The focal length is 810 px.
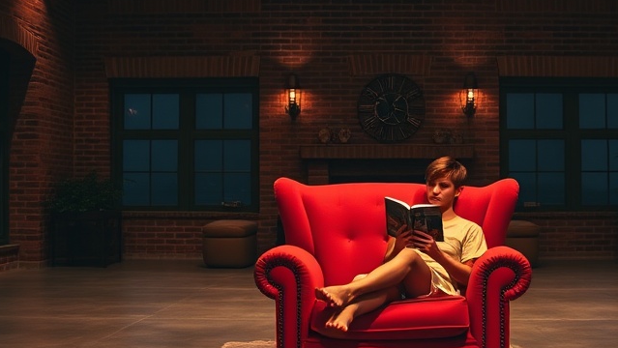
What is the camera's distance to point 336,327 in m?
3.09

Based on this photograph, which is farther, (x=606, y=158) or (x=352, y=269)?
(x=606, y=158)

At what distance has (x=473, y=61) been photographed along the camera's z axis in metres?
9.75

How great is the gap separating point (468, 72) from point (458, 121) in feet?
1.94

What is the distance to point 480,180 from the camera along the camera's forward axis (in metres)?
9.66

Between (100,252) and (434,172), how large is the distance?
643 cm

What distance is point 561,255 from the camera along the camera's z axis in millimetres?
9694

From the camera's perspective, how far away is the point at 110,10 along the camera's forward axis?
10.2 meters

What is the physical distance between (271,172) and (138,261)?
6.26 feet

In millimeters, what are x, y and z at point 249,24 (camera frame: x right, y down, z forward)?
(-718, -1810, 9967)

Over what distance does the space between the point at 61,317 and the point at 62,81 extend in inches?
195

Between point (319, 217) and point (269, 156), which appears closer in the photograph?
point (319, 217)

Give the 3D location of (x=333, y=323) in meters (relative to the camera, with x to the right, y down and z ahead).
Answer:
(0.09, 0.58, 3.11)

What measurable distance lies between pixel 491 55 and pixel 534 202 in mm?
1895

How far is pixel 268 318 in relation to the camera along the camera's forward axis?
18.1 ft

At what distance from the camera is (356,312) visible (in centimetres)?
314

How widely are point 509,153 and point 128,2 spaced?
5.03 metres

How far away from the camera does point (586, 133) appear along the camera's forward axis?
9.88 meters

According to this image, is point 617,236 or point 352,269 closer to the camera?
point 352,269

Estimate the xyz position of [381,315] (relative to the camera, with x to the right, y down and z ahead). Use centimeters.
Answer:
(29, 56, 319)

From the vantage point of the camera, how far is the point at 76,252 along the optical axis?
9314mm
